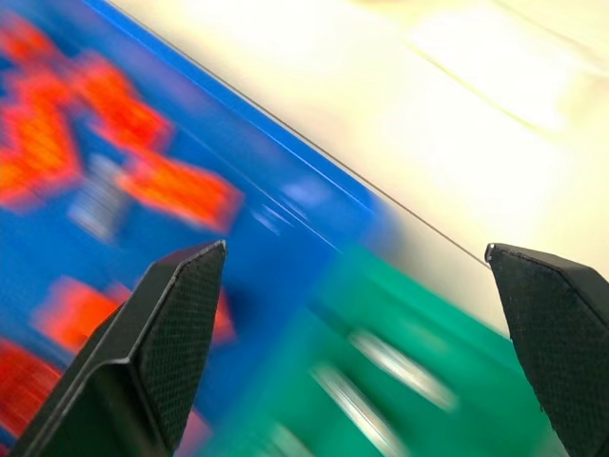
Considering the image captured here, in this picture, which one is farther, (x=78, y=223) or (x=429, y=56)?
(x=429, y=56)

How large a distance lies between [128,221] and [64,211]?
42 mm

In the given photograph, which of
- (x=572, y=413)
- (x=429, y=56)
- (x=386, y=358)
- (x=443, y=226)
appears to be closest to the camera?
(x=572, y=413)

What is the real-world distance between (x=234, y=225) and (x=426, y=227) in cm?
12.5

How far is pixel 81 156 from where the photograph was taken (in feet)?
0.812

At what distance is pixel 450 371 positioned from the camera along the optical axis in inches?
7.64

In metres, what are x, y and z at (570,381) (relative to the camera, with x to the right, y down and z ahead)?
(0.050, 0.028, 0.069)

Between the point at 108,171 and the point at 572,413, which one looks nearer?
the point at 572,413

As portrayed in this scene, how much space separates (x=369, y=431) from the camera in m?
0.191

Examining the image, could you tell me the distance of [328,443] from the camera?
0.612ft

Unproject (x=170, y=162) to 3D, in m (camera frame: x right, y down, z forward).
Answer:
(-0.085, -0.044, 0.248)

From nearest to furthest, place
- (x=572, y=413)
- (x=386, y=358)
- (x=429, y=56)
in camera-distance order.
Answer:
(x=572, y=413) < (x=386, y=358) < (x=429, y=56)

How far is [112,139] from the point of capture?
0.253 meters

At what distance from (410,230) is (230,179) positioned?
12.2 cm

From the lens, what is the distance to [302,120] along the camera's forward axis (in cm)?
27.6

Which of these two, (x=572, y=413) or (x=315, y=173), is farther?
(x=315, y=173)

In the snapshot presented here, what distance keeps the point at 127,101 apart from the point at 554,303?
0.277 m

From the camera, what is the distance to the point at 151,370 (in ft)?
0.199

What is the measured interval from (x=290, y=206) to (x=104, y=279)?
118 mm

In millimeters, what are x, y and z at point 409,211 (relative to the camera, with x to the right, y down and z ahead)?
(74, -11, 254)

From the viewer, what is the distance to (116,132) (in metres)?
0.255

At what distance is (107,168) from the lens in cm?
24.5

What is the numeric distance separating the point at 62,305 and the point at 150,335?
185 mm
